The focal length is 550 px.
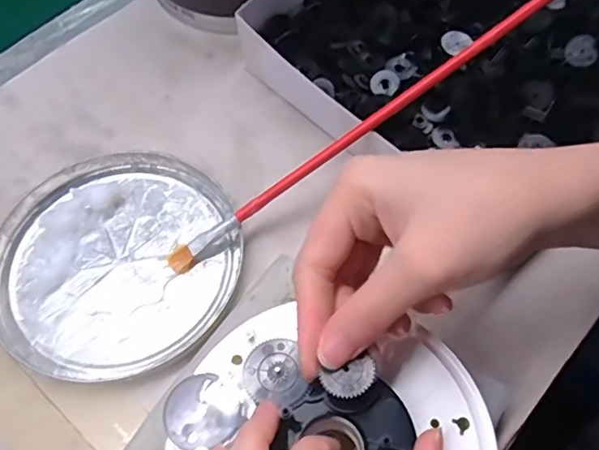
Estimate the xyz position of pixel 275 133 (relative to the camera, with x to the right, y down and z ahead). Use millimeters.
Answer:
(-14, -54, 334)

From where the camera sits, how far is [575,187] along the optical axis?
0.173 m

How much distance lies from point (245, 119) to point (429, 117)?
0.366 feet

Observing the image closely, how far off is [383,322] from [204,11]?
0.884 feet

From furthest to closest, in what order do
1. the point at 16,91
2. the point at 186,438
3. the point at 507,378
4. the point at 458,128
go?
the point at 16,91, the point at 458,128, the point at 507,378, the point at 186,438

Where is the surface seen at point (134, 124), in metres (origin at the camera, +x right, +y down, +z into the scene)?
(-0.099, -0.060, 0.341)

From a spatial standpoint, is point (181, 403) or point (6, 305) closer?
point (181, 403)

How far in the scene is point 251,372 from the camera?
8.24 inches

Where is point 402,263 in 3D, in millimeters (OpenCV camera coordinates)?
(33, 12, 174)

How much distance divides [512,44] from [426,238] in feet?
0.686

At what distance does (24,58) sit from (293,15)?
0.178 metres

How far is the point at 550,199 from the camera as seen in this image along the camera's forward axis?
173mm

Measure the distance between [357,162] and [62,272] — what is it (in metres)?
0.180

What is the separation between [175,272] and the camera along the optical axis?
291mm

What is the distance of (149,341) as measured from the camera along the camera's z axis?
27.2 cm

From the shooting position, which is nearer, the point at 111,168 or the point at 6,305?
the point at 6,305

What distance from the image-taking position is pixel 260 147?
0.330 m

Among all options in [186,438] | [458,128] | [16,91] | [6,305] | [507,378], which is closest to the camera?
[186,438]

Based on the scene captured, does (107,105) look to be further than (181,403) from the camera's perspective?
Yes

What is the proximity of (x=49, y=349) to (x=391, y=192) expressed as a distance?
19.3 centimetres

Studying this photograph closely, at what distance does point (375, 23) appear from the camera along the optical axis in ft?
1.140

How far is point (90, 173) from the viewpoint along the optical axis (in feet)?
1.061

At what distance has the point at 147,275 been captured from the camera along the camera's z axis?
292 millimetres
